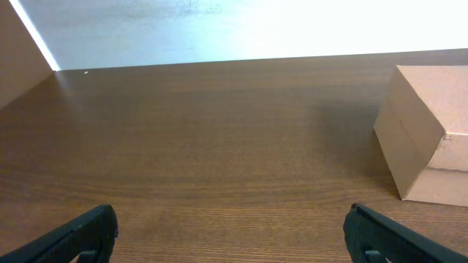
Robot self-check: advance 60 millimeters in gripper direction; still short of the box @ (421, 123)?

yes

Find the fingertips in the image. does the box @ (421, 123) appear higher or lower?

higher

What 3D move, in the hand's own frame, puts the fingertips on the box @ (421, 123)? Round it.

19 centimeters to the right, 2 centimeters down and 14 centimeters forward

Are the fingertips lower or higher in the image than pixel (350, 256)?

higher

